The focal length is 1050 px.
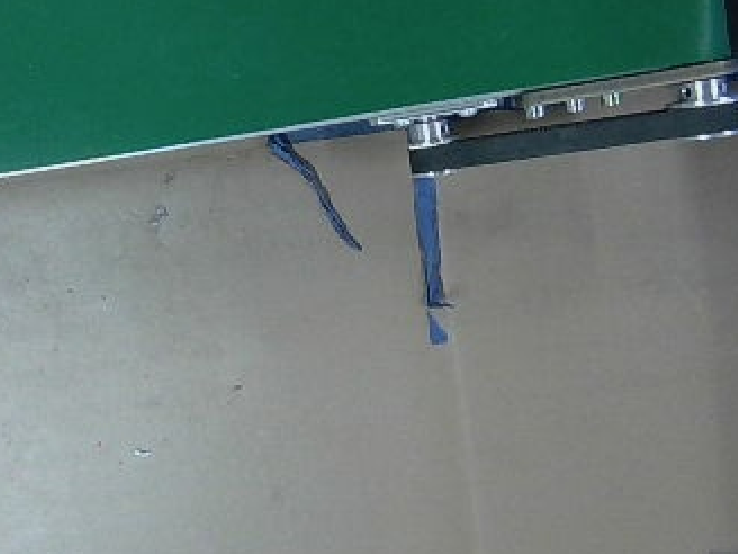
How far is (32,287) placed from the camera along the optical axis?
462 millimetres

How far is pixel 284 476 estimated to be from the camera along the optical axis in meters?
0.479

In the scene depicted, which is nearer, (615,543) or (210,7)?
(210,7)

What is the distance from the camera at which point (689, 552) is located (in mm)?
490

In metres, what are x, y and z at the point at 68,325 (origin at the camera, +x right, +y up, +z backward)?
(-0.135, -0.022, -0.465)

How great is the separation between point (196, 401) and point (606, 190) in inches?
8.05

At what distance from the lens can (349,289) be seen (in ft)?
1.532

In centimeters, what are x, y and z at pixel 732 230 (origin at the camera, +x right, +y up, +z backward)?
(15.9, 2.1, -46.8)

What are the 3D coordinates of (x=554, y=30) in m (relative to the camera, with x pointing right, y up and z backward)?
(0.067, 0.090, -0.380)

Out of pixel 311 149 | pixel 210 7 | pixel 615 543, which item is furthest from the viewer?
pixel 615 543

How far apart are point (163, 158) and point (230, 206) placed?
0.119 feet

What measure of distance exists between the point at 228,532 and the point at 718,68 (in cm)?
28.8

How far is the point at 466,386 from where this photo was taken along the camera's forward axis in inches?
18.71

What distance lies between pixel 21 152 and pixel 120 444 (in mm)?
155

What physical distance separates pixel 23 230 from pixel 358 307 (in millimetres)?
153

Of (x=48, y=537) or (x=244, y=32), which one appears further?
(x=48, y=537)

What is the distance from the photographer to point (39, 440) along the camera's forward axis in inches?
18.62

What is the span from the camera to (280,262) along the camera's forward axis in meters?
0.464

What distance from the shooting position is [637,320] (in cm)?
47.3

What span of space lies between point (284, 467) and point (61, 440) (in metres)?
0.102

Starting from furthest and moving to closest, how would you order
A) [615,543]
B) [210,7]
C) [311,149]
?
1. [615,543]
2. [311,149]
3. [210,7]

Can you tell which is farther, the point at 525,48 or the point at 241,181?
the point at 241,181

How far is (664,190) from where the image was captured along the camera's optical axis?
1.524ft
